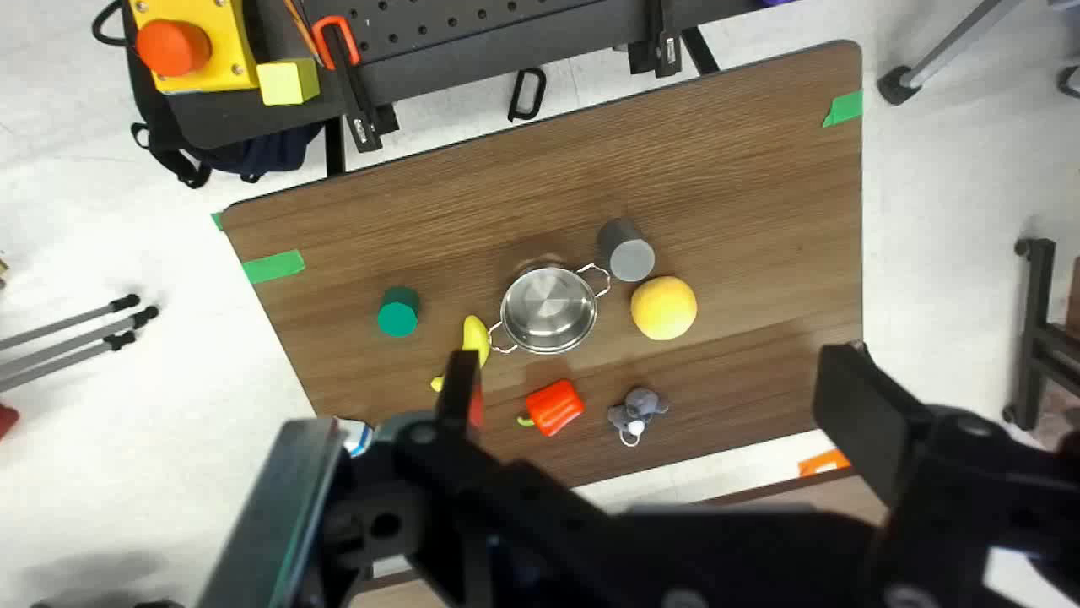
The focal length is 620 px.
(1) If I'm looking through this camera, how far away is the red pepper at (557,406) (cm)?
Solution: 70.0 cm
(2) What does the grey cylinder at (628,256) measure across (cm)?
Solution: 4.5 cm
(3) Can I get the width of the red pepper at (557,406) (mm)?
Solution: 58 mm
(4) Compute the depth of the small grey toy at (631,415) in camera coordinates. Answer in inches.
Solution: 28.1 in
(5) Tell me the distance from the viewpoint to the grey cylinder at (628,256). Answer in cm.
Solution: 58.0 cm
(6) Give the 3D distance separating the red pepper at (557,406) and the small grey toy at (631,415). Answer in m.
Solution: 0.088 m
